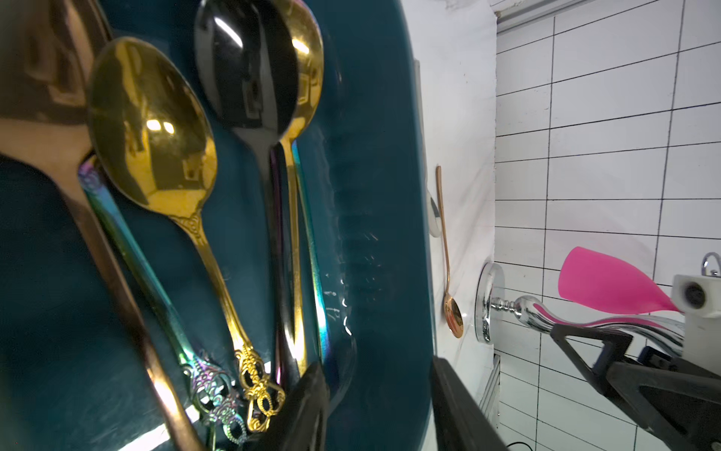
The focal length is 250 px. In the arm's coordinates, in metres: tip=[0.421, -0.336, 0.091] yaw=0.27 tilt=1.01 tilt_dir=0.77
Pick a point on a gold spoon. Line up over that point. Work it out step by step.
Gold spoon: at (152, 128)
Spot straight below the gripper: (276, 326)
Gap right in the picture ≈ -0.051 m
Gap up in the picture ≈ 0.079 m
Picture right, in the arm's axes = (cos(yaw), sin(yaw)) = (cos(0.27), sin(0.27)) = (0.964, 0.267)
Picture up, in the arm's axes = (-sin(yaw), cos(yaw)) = (-0.267, 0.964)
Move = gap right × picture right + gap up × picture up = -0.051 × (0.964, 0.267) + 0.079 × (-0.267, 0.964) = (-0.070, 0.063) m
Goal = tip + move = (0.421, -0.336) + (-0.070, 0.063) = (0.351, -0.273) m
Length of the move = √((-0.070)² + 0.063²) = 0.094 m
Lined up before the move (within 0.02 m)? 0.094 ≥ 0.02, so no
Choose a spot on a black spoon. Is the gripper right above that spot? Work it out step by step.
Black spoon: at (250, 77)
Spot straight below the gripper: (276, 326)
Gap right in the picture ≈ -0.022 m
Gap up in the picture ≈ 0.103 m
Picture right, in the arm's axes = (cos(yaw), sin(yaw)) = (cos(0.27), sin(0.27)) = (0.964, 0.267)
Picture up, in the arm's axes = (-sin(yaw), cos(yaw)) = (-0.267, 0.964)
Move = gap right × picture right + gap up × picture up = -0.022 × (0.964, 0.267) + 0.103 × (-0.267, 0.964) = (-0.049, 0.093) m
Goal = tip + move = (0.421, -0.336) + (-0.049, 0.093) = (0.372, -0.243) m
Length of the move = √((-0.049)² + 0.093²) = 0.105 m
Lined up (within 0.02 m)? 0.105 ≥ 0.02, so no
